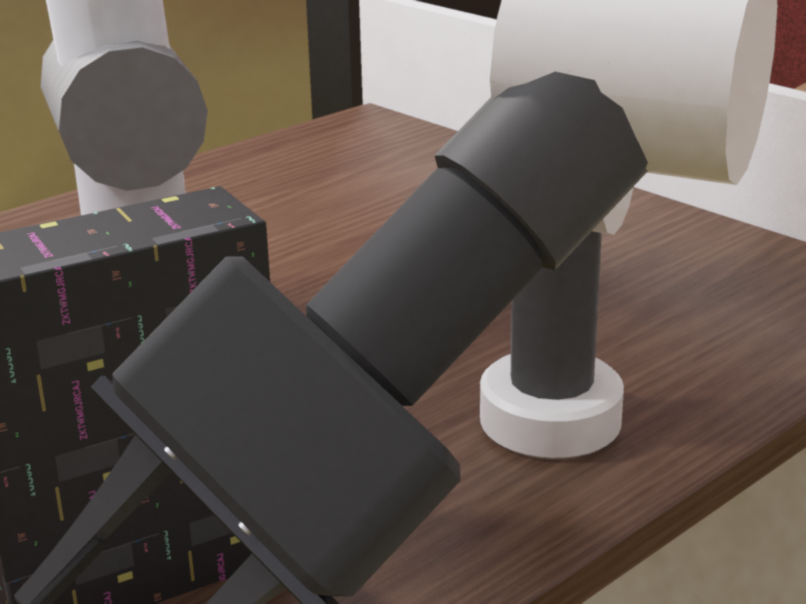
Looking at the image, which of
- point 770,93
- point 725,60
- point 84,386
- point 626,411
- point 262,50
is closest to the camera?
point 725,60

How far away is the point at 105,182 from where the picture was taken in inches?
35.73

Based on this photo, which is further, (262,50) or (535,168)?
(262,50)

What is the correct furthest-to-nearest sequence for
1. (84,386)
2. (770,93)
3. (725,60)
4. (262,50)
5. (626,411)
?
1. (262,50)
2. (770,93)
3. (626,411)
4. (84,386)
5. (725,60)

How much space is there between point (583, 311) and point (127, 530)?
1.015 feet

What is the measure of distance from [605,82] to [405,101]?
1076mm

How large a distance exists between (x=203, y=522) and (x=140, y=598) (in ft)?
0.17

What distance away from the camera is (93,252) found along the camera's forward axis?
63.1cm

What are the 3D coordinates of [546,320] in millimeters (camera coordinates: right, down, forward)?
(89, 12, 816)

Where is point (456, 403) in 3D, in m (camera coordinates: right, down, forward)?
(0.037, 0.070, 0.907)

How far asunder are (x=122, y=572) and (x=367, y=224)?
21.74 inches

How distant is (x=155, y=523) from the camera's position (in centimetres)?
69.9

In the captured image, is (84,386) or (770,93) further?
(770,93)

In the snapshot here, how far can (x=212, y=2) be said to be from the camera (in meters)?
4.73

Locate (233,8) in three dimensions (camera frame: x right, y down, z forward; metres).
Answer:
(-0.601, -1.042, 4.645)

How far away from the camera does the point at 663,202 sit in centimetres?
122.9

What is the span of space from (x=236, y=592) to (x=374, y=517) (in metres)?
0.05

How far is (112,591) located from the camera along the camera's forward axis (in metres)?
0.70

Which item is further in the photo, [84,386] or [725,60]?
[84,386]

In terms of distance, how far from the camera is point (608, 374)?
86.8 cm

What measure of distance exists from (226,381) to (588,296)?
0.44m

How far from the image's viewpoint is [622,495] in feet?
2.64

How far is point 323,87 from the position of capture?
2754mm
